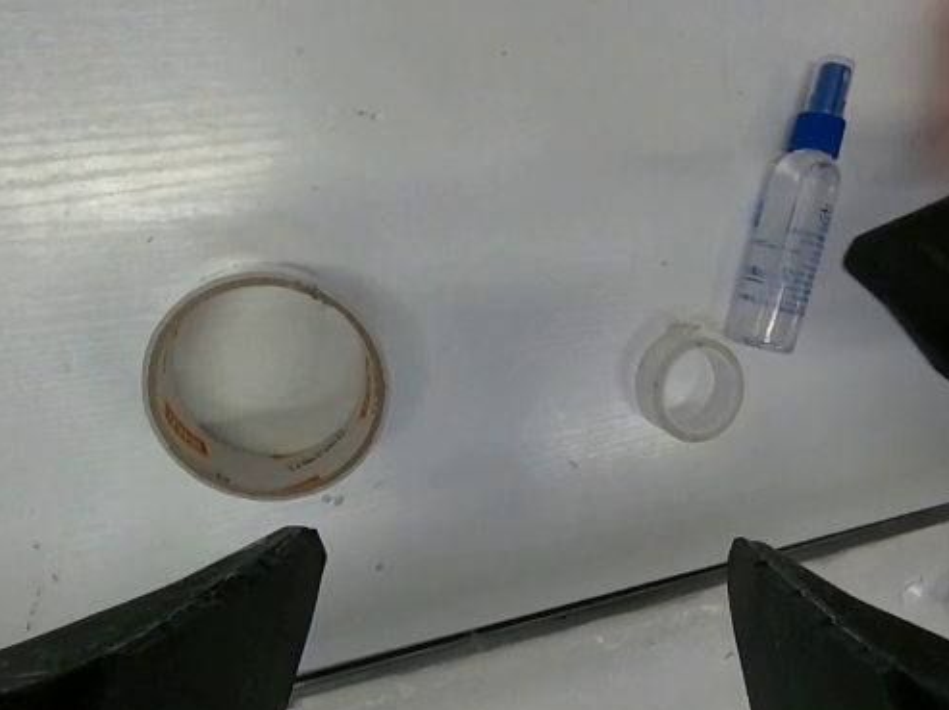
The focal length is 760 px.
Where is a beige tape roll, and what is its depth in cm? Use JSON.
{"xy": [256, 476], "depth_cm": 29.5}
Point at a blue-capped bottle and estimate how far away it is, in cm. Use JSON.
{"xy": [792, 218], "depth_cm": 34.8}
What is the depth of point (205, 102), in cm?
27.5
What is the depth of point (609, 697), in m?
0.420
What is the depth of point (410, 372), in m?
0.332
